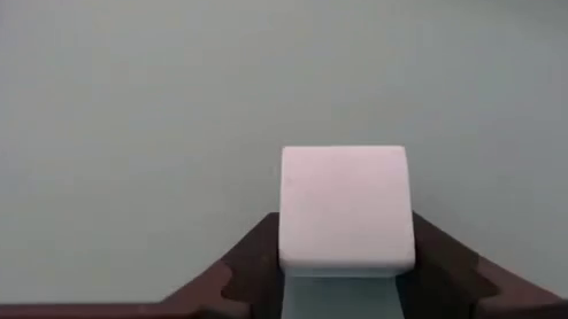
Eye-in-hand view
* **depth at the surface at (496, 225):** 0.095 meters
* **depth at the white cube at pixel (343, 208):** 0.082 meters
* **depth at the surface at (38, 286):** 0.113 meters
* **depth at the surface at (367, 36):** 0.118 meters
